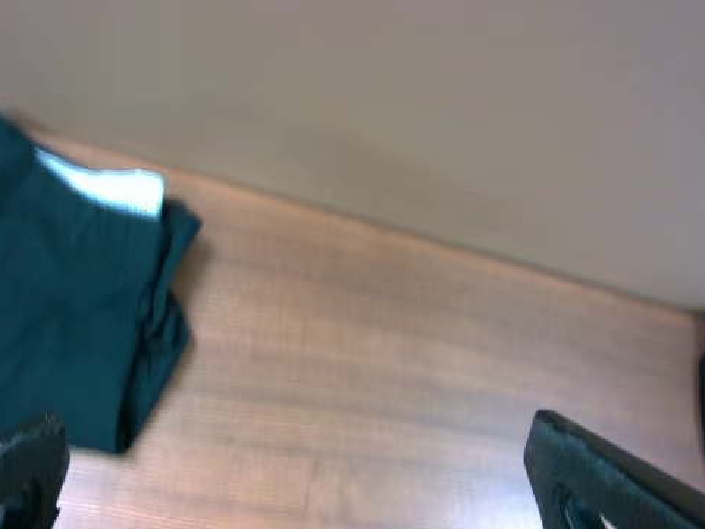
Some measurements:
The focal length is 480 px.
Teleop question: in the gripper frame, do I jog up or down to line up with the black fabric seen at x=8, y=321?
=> down
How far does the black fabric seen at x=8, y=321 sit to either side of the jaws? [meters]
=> 0.243 m left
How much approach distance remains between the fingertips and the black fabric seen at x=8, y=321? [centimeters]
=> 26.2 cm
